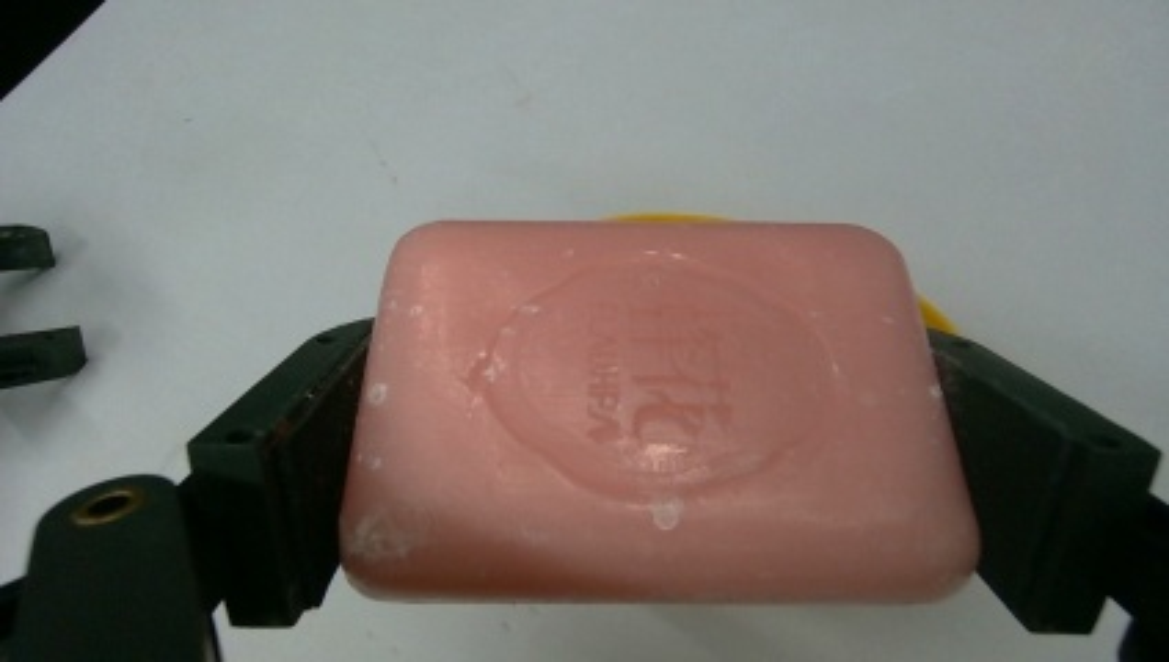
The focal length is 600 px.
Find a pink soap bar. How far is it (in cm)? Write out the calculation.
Position in the image: (654, 426)
Opposite edges: (363, 409), (945, 414)
Apparent size = √((945 - 363)² + (414 - 409)²) = 582 px
Physical size ≈ 7.7 cm
Depth = focal length · physical size / apparent size = 600 · 7.7 / 582 = 7.9 cm
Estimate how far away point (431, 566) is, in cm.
7.0
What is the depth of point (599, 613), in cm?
17.9
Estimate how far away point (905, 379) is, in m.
0.079
